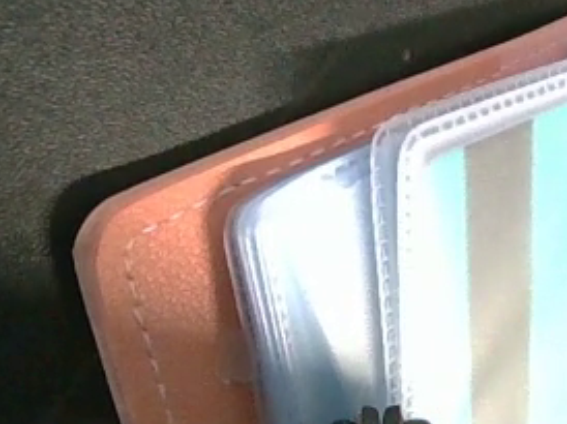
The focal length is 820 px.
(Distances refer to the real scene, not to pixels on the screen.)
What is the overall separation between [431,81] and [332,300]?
0.100 ft

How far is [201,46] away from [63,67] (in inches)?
0.55

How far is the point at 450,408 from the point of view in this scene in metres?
0.102

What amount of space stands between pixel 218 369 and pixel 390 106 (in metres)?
0.035

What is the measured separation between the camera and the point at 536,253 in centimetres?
10.5

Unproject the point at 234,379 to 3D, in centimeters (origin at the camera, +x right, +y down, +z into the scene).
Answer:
(-0.5, 1.8, 8.7)

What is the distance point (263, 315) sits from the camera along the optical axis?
8.4cm

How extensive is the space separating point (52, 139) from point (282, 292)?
0.027 meters

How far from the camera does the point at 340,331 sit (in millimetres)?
89

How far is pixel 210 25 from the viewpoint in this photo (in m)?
0.080

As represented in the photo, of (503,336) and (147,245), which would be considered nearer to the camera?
(147,245)

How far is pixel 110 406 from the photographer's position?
83 mm

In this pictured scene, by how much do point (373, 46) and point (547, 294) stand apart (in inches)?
1.67

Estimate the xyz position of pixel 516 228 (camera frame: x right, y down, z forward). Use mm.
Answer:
(30, 2, 101)

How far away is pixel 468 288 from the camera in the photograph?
0.098m

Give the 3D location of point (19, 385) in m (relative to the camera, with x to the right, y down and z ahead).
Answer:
(-0.023, 0.016, 0.076)

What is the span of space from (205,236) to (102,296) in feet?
0.037

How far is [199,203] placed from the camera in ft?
0.263

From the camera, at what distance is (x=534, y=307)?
10.7cm

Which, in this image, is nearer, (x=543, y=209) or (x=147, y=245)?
(x=147, y=245)
